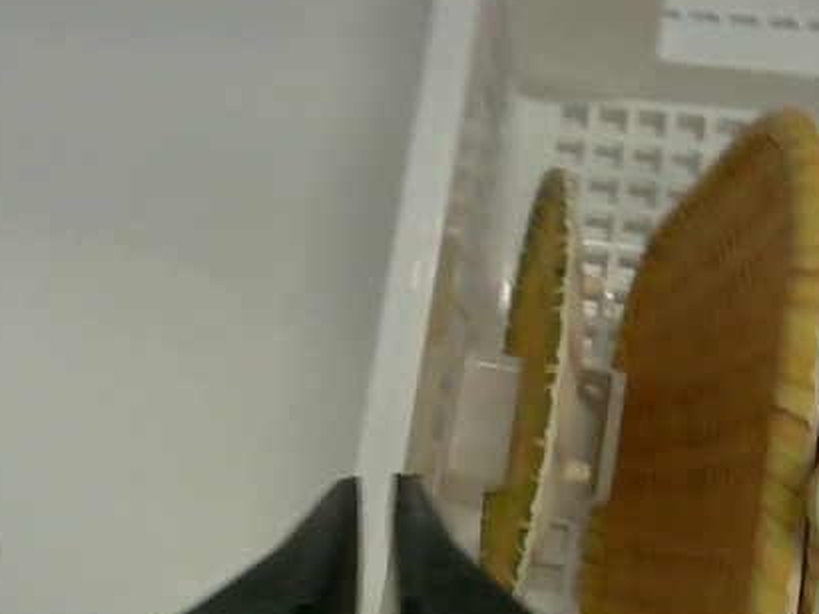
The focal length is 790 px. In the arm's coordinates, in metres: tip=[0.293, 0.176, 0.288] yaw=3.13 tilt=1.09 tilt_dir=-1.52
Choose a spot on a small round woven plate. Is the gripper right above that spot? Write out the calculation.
Small round woven plate: pixel (694, 543)
Spot straight below the gripper: (466, 536)
Offset right in the picture ≈ 0.082 m
Offset up in the picture ≈ -0.008 m
Picture right, in the arm's axes = (cos(yaw), sin(yaw)) = (cos(3.13), sin(3.13)) = (-1.000, 0.012)
Picture up, in the arm's axes = (-sin(yaw), cos(yaw)) = (-0.012, -1.000)
Move = offset right × picture right + offset up × picture up = 0.082 × (-1.000, 0.012) + (-0.008) × (-0.012, -1.000) = (-0.082, 0.009) m
New position = tip + move = (0.293, 0.176) + (-0.082, 0.009) = (0.211, 0.185) m
Length of the move = √((-0.082)² + 0.009²) = 0.082 m
Lined up (within 0.02 m)? 0.082 ≥ 0.02, so no
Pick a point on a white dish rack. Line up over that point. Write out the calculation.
White dish rack: pixel (606, 44)
Spot straight below the gripper: (466, 536)
Offset right in the picture ≈ 0.078 m
Offset up in the picture ≈ 0.226 m
Picture right, in the arm's axes = (cos(yaw), sin(yaw)) = (cos(3.13), sin(3.13)) = (-1.000, 0.012)
Picture up, in the arm's axes = (-sin(yaw), cos(yaw)) = (-0.012, -1.000)
Move = offset right × picture right + offset up × picture up = 0.078 × (-1.000, 0.012) + 0.226 × (-0.012, -1.000) = (-0.081, -0.225) m
New position = tip + move = (0.293, 0.176) + (-0.081, -0.225) = (0.212, -0.049) m
Length of the move = √((-0.081)² + (-0.225)²) = 0.239 m
Lined up to begin with (within 0.02 m)? 0.239 ≥ 0.02, so no
